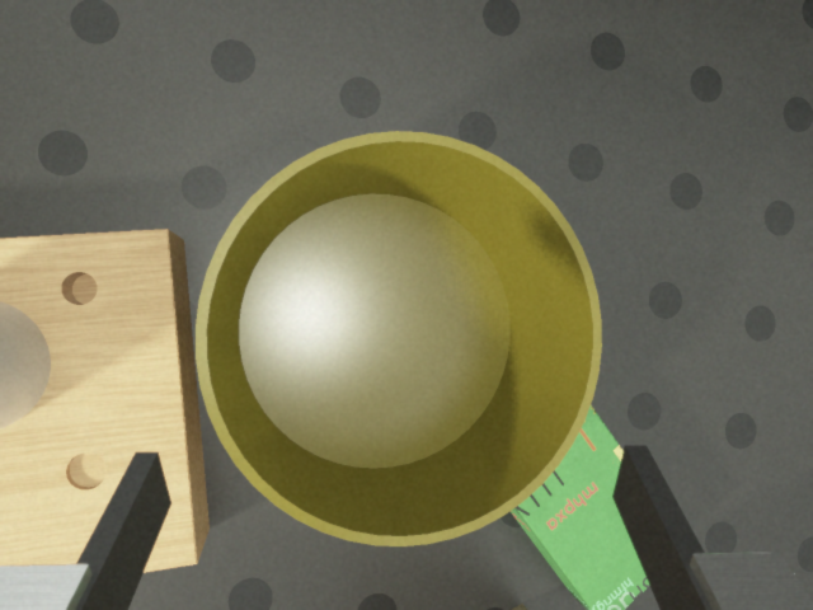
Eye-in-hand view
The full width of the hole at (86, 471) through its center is 0.013 m.
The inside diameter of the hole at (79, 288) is 0.012 m.
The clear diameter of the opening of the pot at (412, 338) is 0.130 m.
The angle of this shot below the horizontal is 79 deg.
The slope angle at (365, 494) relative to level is 86 deg.
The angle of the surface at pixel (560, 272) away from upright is 1 deg.
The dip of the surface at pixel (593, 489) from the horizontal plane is 0 deg.
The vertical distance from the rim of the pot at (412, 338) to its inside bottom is 0.067 m.
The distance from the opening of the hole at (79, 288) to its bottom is 0.011 m.
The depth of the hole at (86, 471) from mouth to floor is 0.003 m.
